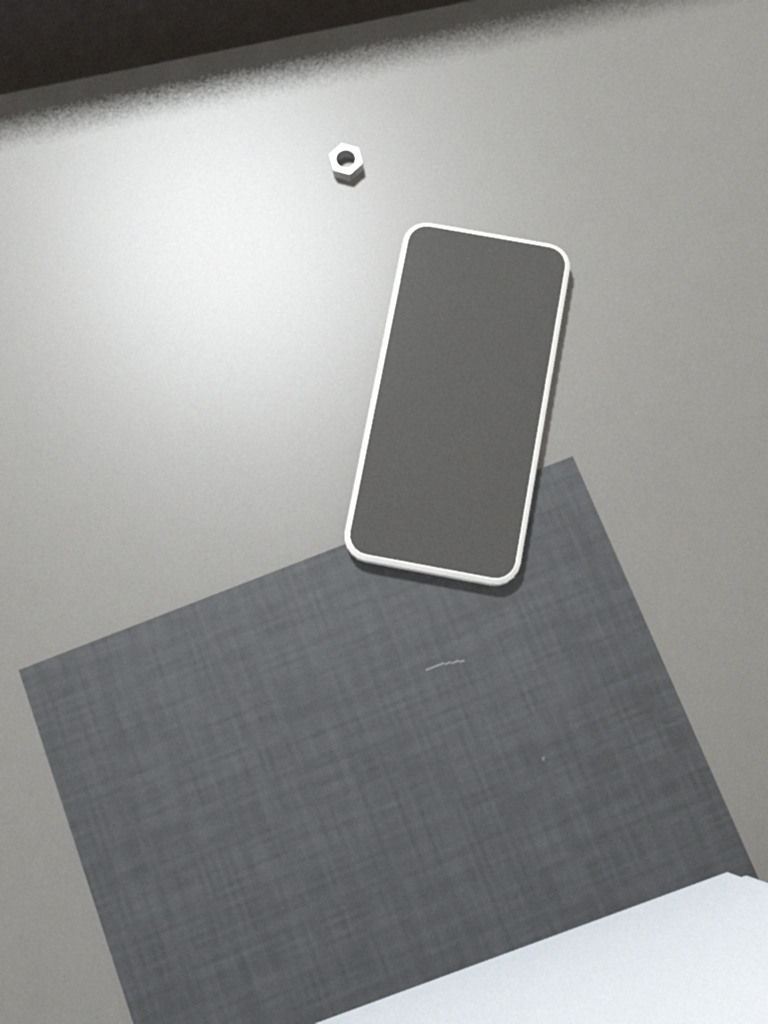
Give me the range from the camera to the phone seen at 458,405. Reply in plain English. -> It's roughly 0.468 m from the lens.
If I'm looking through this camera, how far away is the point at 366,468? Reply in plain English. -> About 0.463 m.
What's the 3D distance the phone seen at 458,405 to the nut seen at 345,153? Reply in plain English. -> Close to 0.125 m.
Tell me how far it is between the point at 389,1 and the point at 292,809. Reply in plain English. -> Approximately 0.413 m.
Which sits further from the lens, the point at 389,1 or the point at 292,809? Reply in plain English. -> The point at 389,1 is more distant.
